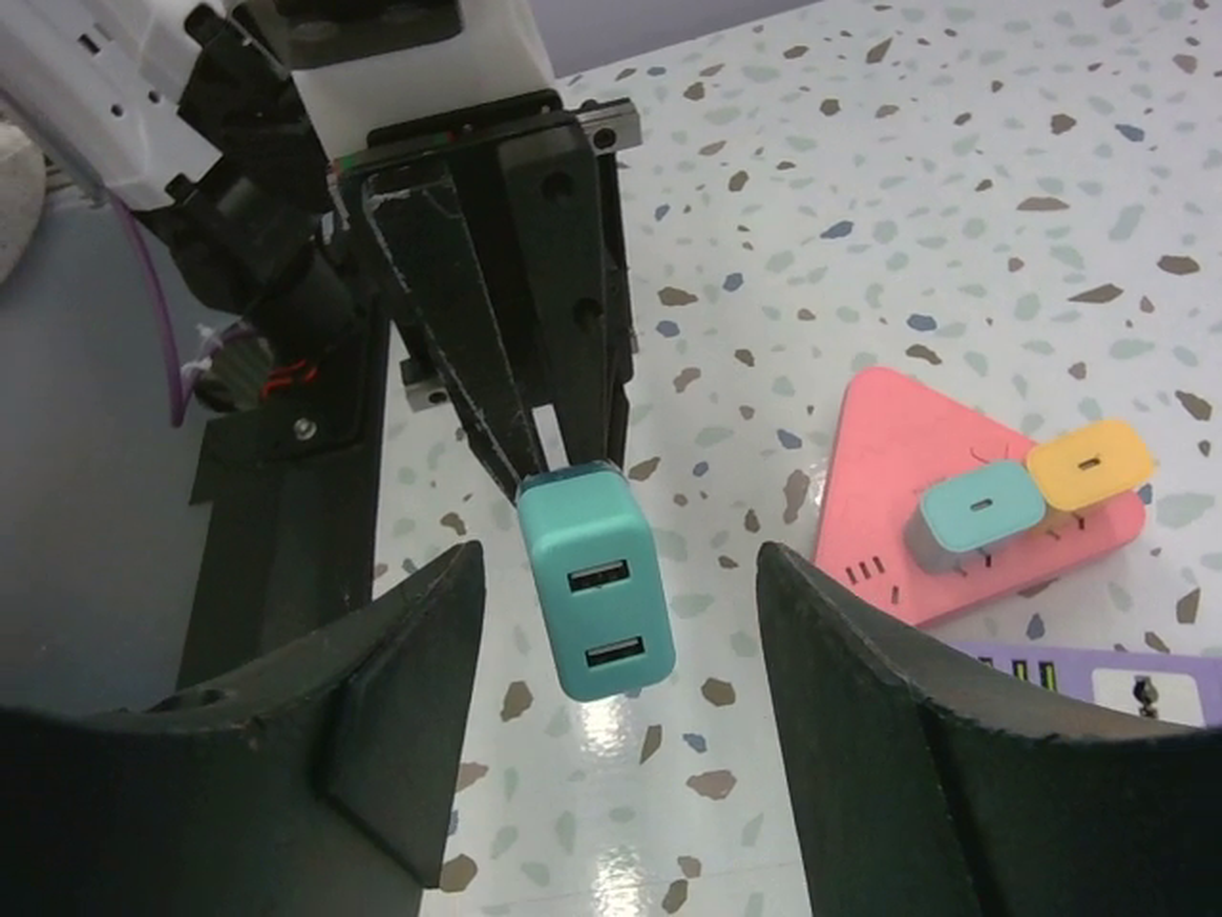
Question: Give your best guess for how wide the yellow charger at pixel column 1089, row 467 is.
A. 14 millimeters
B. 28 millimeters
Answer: B

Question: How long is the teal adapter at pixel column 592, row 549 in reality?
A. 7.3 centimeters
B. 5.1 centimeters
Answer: B

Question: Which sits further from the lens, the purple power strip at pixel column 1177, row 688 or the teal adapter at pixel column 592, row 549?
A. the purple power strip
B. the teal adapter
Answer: A

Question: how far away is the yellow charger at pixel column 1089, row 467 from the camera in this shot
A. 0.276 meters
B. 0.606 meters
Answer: A

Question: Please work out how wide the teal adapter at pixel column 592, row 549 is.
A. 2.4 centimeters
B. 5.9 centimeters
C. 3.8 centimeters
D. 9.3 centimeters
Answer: A

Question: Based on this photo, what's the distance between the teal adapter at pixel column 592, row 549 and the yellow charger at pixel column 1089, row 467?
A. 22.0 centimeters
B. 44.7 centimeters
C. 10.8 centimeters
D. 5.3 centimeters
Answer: A

